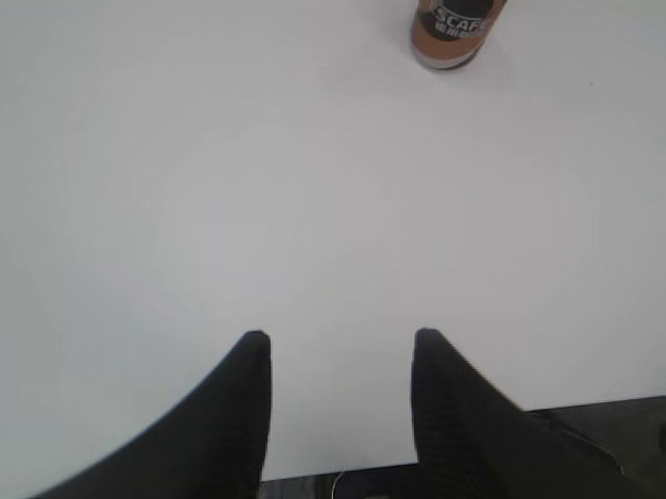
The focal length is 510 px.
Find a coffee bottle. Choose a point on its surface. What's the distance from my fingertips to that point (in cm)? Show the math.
Where the fingertips would meet: pixel (343, 366), depth ≈ 12.0 cm
Coffee bottle: pixel (450, 28), depth ≈ 36.0 cm
Forward = object depth − fingertip depth = 36.0 − 12.0 = 24.0 cm
Right of the fingertips ≈ 7.9 cm
Down from the fingertips ≈ -17.4 cm
Distance = √(forward² + right² + down²) = √(24.0² + 7.9² + (-17.4)²) = 30.7 cm
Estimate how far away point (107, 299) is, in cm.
35.4
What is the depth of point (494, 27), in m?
0.427
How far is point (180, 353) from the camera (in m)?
0.348
